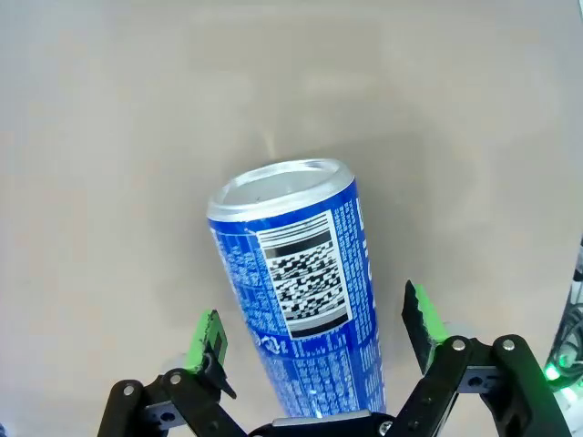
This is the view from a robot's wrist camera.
[request] Say the depth of the can seen at [296, 291].
[reply] 96 mm.
[request] What depth would a depth sensor at the camera report for pixel [250, 241]?
[reply] 92 mm.
[request] Need depth of pixel [272, 289] from the camera.
[reply] 97 mm.
[request] 200 mm — is pixel [108, 13] closer than that to the camera? Reply YES or NO.
[reply] YES.
